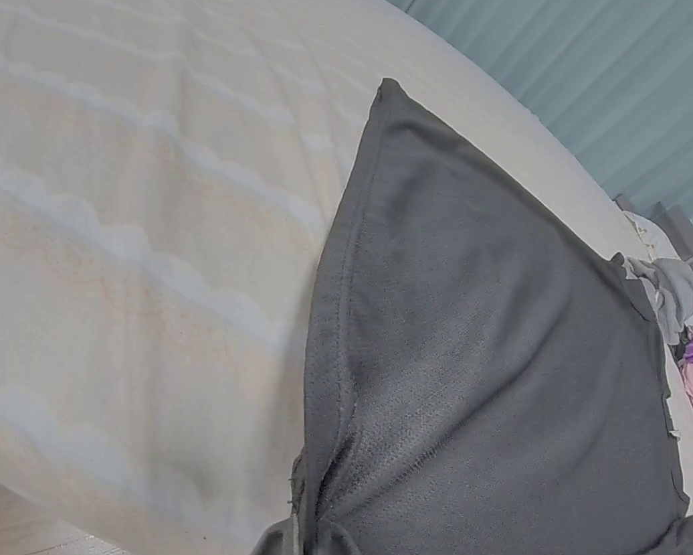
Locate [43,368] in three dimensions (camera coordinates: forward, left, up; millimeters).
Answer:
(90, 103, -27)

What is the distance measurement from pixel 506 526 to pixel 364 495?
0.097 m

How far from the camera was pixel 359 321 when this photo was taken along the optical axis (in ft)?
0.528

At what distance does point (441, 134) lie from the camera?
0.335 m

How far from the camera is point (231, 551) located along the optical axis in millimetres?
96

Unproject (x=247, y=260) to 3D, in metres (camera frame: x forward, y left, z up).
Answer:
(0.157, 0.045, 0.009)

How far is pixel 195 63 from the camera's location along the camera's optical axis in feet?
0.769

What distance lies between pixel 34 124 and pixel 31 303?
108 millimetres

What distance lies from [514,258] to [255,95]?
237 mm

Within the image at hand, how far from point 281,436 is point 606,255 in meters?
0.716

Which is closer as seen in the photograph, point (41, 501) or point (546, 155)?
point (41, 501)

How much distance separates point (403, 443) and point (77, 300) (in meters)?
0.142

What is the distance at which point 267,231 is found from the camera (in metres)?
0.173

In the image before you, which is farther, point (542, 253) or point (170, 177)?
point (542, 253)

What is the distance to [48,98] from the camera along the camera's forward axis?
0.486 feet

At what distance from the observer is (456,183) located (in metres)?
0.302

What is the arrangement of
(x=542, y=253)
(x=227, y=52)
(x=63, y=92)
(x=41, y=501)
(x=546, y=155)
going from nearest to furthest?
(x=41, y=501), (x=63, y=92), (x=227, y=52), (x=542, y=253), (x=546, y=155)

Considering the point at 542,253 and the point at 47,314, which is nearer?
the point at 47,314

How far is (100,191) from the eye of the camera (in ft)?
0.441

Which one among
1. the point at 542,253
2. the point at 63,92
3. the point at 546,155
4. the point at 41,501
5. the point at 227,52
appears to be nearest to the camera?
the point at 41,501

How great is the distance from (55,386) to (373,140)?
10.15 inches

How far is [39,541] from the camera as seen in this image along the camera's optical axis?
0.854ft

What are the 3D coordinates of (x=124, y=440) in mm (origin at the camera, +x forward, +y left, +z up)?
(93, 75, -52)
